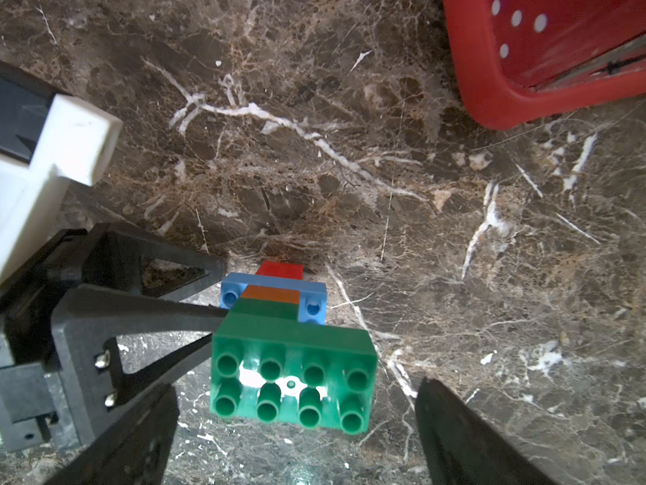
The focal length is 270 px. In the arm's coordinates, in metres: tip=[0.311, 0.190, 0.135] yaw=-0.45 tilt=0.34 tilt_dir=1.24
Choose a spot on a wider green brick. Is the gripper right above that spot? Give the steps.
Wider green brick: at (290, 371)
Spot straight below the gripper: (301, 379)
Error right in the image ≈ -0.004 m
Error up in the image ≈ 0.003 m
Image right, in the arm's axes = (cos(yaw), sin(yaw)) = (cos(-0.45), sin(-0.45)) = (0.900, -0.435)
Image up, in the arm's axes = (-sin(yaw), cos(yaw)) = (0.435, 0.900)
Move = error right * image right + error up * image up = -0.004 * (0.900, -0.435) + 0.003 * (0.435, 0.900) = (-0.002, 0.004) m
Goal = tip + move = (0.311, 0.190) + (-0.002, 0.004) = (0.309, 0.194) m
Distance to move = sqrt((-0.002)^2 + 0.004^2) = 0.004 m
Lined up (within 0.02 m)? 0.004 < 0.02, so yes
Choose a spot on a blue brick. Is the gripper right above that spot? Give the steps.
Blue brick: at (311, 290)
Spot straight below the gripper: (301, 379)
Error right in the image ≈ 0.005 m
Error up in the image ≈ 0.013 m
Image right, in the arm's axes = (cos(yaw), sin(yaw)) = (cos(-0.45), sin(-0.45)) = (0.900, -0.435)
Image up, in the arm's axes = (-sin(yaw), cos(yaw)) = (0.435, 0.900)
Move = error right * image right + error up * image up = 0.005 * (0.900, -0.435) + 0.013 * (0.435, 0.900) = (0.010, 0.010) m
Goal = tip + move = (0.311, 0.190) + (0.010, 0.010) = (0.321, 0.200) m
Distance to move = sqrt(0.010^2 + 0.010^2) = 0.014 m
Lined up (within 0.02 m)? 0.014 < 0.02, so yes
